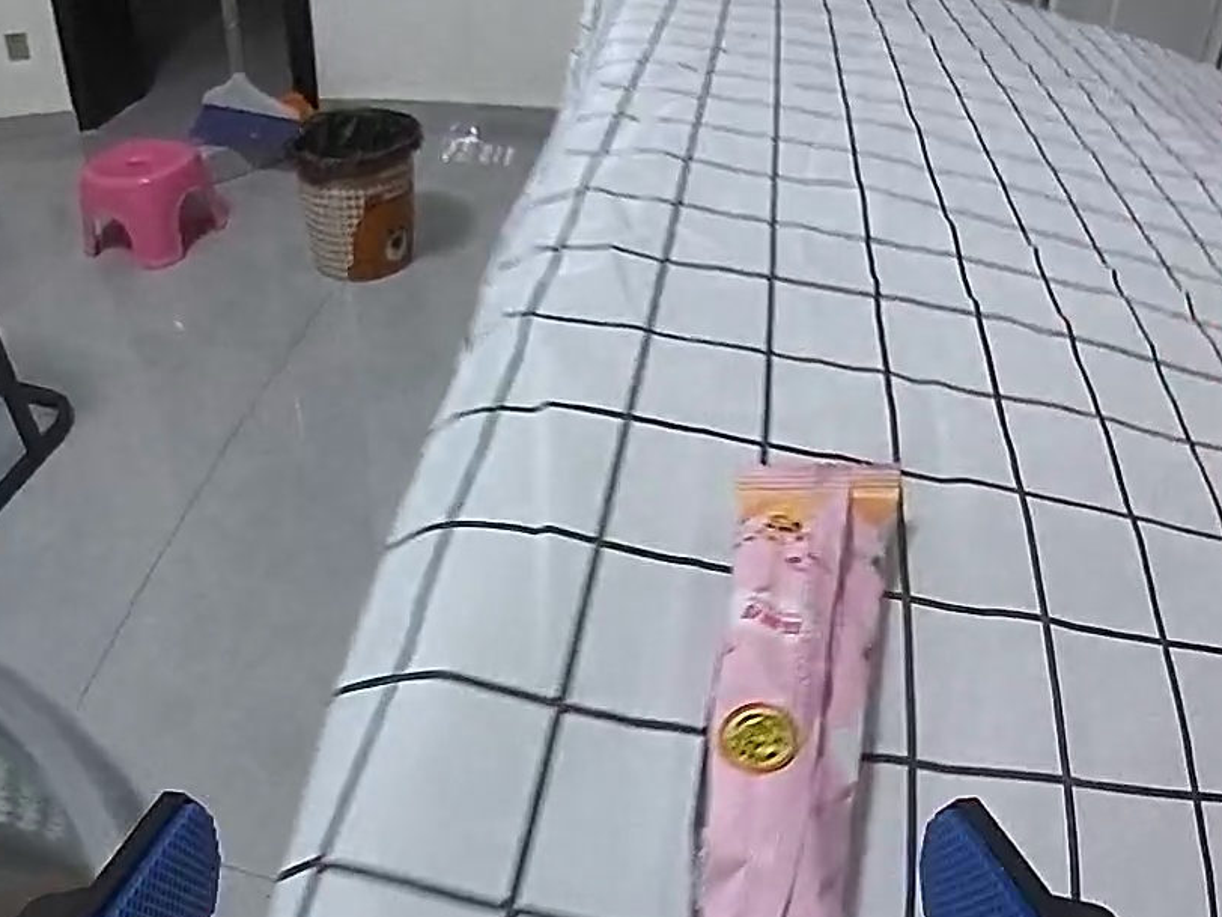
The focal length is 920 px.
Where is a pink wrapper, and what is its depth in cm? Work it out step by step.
Position in the image: (798, 718)
Edge pixels: (709, 713), (866, 732)
Apparent size = √((866 - 709)² + (732 - 713)²) = 158 px
True size ≈ 3.1 cm
Distance = focal length · true size / apparent size = 920 · 3.1 / 158 = 18.1 cm
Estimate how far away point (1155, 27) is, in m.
1.461
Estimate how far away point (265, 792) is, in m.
0.975
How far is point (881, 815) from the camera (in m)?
0.178
